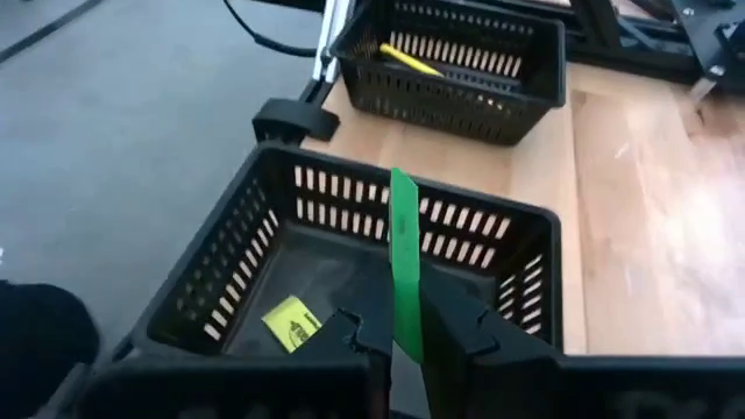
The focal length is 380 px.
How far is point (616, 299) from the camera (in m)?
0.216
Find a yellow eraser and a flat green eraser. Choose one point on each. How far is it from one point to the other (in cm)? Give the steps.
Yellow eraser: at (289, 320), depth ≈ 19.6 cm
Flat green eraser: at (402, 256), depth ≈ 10.0 cm
Offset across the image ≈ 6.7 cm
Depth offset = 19.6 - 10.0 = 9.6 cm
Straight-line distance = sqrt(offset across the image^2 + depth offset^2) = sqrt(6.7^2 + 9.6^2) = 11.7 cm
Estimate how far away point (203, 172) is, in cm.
136.5
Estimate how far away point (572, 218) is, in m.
0.249
